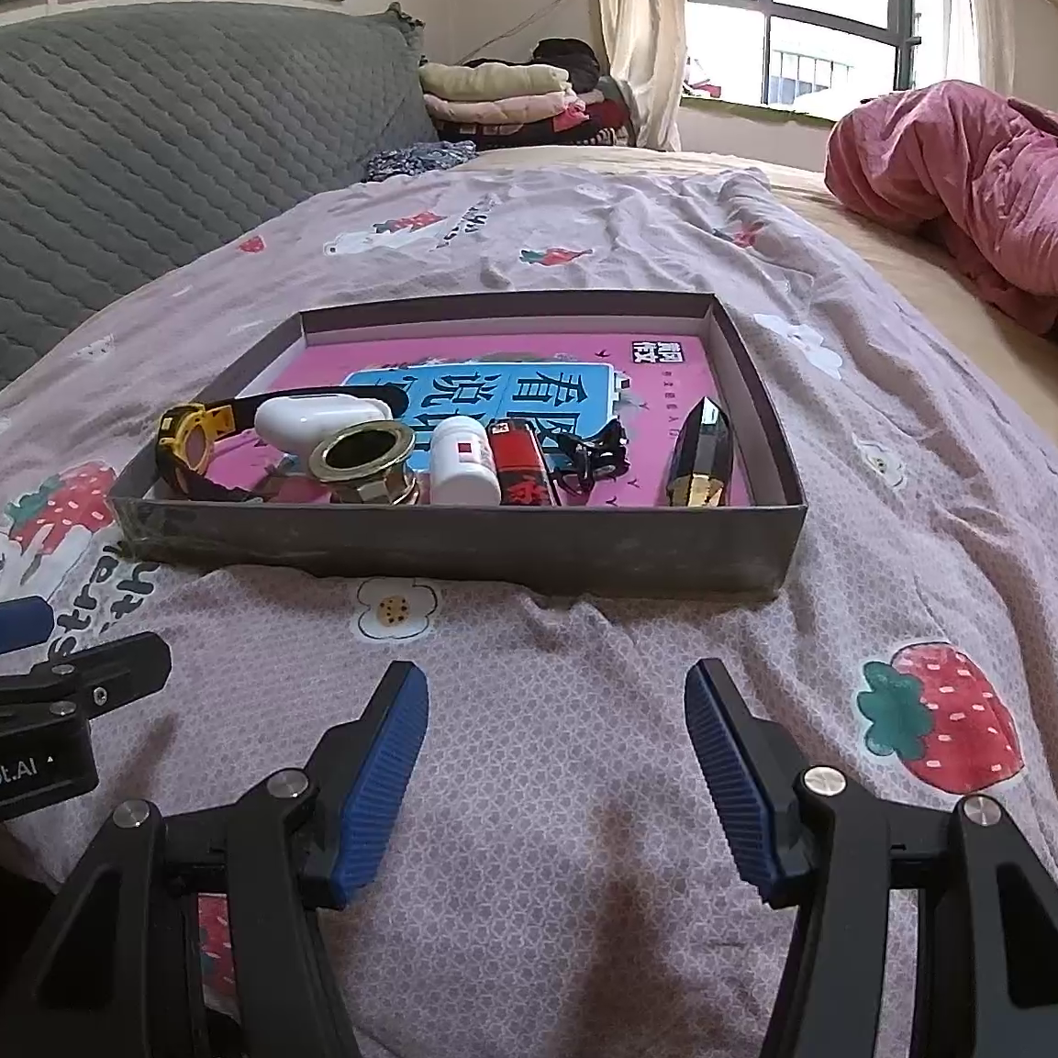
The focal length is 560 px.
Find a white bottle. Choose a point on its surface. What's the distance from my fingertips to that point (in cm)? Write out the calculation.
Where the fingertips would meet: pixel (565, 681), depth: about 12.9 cm
White bottle: pixel (461, 458), depth: about 21.1 cm
Forward = object depth - fingertip depth = 21.1 - 12.9 = 8.2 cm
Right of the fingertips: about -3.9 cm
Down from the fingertips: about -6.2 cm
Total distance = sqrt(forward^2 + right^2 + down^2) = sqrt(8.2^2 + (-3.9)^2 + (-6.2)^2) = 11.0 cm
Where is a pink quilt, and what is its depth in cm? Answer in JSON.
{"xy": [965, 168], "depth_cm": 51.0}
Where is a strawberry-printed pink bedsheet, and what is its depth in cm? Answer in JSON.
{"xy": [970, 628], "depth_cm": 17.5}
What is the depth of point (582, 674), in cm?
17.9
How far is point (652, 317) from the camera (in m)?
0.355
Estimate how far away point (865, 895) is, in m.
0.051
